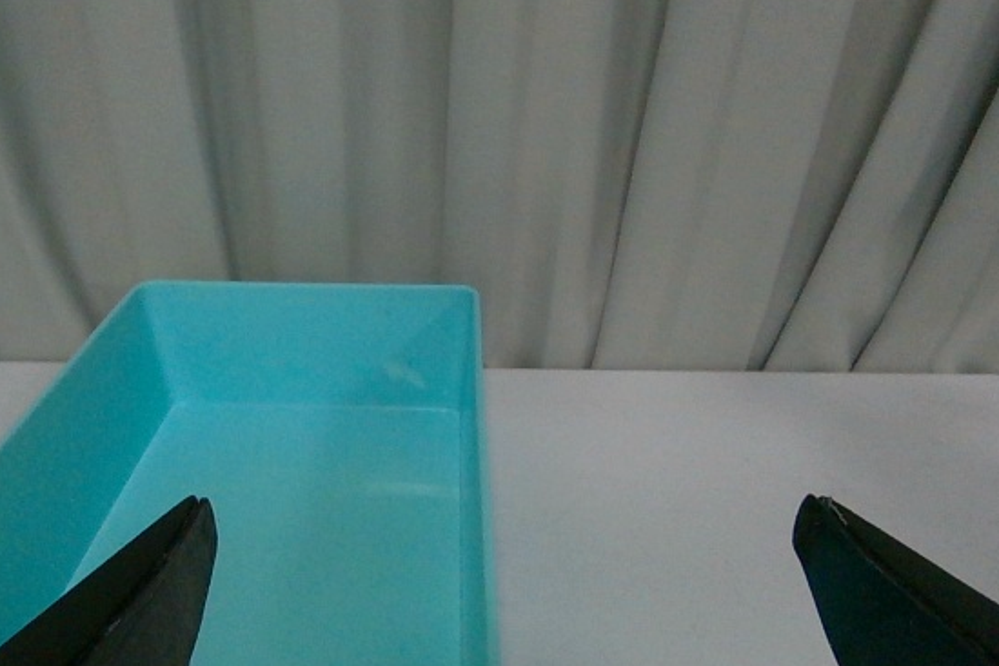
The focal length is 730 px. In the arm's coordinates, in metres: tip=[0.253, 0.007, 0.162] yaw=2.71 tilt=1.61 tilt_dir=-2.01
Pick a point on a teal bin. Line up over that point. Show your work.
Teal bin: pixel (306, 523)
Going straight down, the gripper lands: below the image
Gap right in the image ≈ -0.078 m
Gap up in the image ≈ 0.265 m
Image right, in the arm's axes = (cos(yaw), sin(yaw)) = (cos(2.71), sin(2.71)) = (-0.908, 0.418)
Image up, in the arm's axes = (-sin(yaw), cos(yaw)) = (-0.418, -0.908)
Move = gap right × image right + gap up × image up = -0.078 × (-0.908, 0.418) + 0.265 × (-0.418, -0.908) = (-0.040, -0.273) m
New position = tip + move = (0.253, 0.007) + (-0.040, -0.273) = (0.213, -0.266) m
Length of the move = √((-0.040)² + (-0.273)²) = 0.276 m
Lined up to begin with (within 0.02 m)? 0.276 ≥ 0.02, so no
